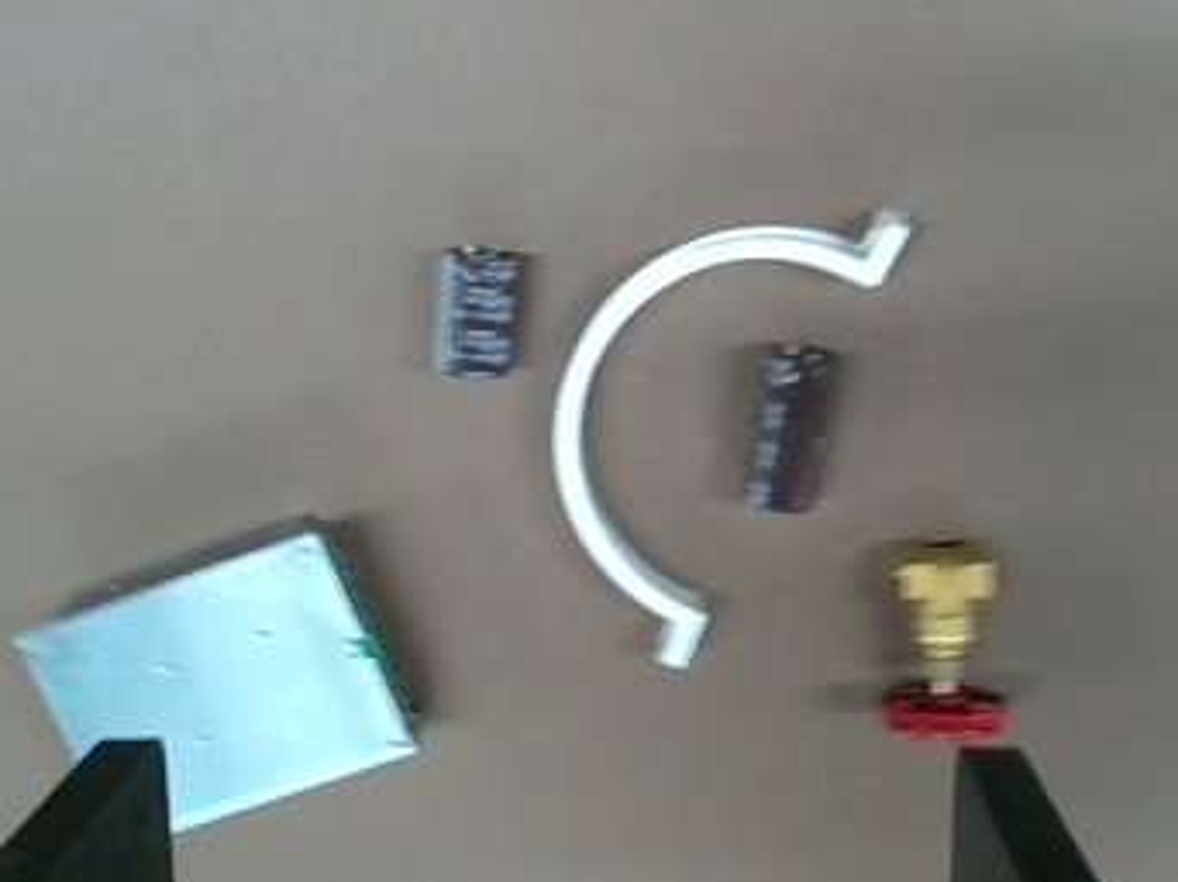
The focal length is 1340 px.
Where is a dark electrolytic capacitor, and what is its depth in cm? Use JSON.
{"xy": [790, 435], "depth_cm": 51.2}
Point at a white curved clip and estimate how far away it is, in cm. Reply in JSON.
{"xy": [790, 246], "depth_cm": 50.0}
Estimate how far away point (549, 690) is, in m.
0.56
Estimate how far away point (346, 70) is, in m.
0.51
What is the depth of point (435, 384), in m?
0.54
